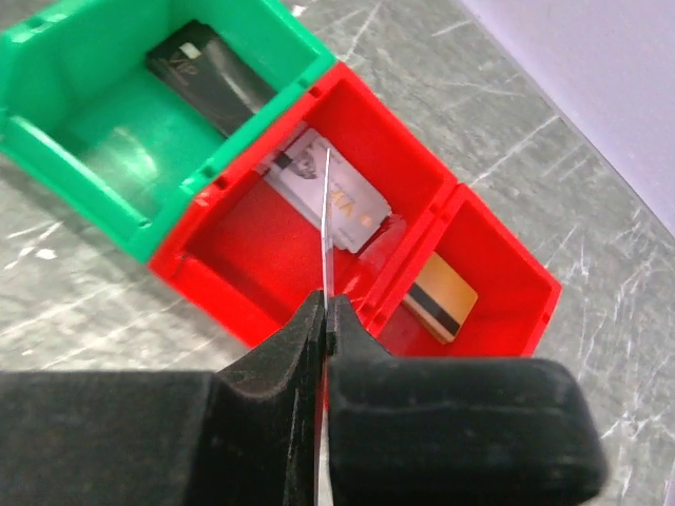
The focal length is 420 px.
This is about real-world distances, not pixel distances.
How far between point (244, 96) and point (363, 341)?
271mm

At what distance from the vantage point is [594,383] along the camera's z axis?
0.425 metres

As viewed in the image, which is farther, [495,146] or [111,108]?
[495,146]

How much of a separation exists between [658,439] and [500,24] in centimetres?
48.8

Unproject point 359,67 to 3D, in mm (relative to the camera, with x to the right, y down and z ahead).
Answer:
(13, -169, 384)

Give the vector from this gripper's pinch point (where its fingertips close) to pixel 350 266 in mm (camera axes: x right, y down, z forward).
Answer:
(7, -4, 183)

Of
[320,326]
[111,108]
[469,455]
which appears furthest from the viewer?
[111,108]

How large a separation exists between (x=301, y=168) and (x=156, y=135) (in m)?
0.107

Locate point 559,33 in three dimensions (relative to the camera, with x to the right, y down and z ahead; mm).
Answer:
(228, -231, 437)

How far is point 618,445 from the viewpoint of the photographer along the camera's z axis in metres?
0.421

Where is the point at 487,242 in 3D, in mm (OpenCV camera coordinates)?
(110, -5, 320)

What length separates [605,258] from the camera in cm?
46.9

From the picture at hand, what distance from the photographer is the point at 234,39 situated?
12.33 inches

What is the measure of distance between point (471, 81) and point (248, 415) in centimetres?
46.4

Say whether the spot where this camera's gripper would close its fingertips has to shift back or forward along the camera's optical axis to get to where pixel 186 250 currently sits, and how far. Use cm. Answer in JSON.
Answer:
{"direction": "forward", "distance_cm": 9.8}

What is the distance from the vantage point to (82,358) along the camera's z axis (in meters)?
0.255

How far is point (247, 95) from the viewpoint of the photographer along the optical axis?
0.316m

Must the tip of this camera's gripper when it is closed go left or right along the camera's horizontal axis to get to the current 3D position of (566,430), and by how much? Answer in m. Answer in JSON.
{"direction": "right", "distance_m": 0.020}

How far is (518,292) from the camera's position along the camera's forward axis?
0.335 meters

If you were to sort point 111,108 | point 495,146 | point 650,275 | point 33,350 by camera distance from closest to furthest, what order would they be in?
point 33,350 < point 111,108 < point 495,146 < point 650,275

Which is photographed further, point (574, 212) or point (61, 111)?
point (574, 212)

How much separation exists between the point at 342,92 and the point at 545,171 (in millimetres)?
280

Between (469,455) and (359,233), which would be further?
(359,233)

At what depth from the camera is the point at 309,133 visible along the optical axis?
335 millimetres

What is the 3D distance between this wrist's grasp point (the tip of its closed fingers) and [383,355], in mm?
63

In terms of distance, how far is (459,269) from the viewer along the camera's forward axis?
35.7 cm

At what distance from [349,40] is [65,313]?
0.322 metres
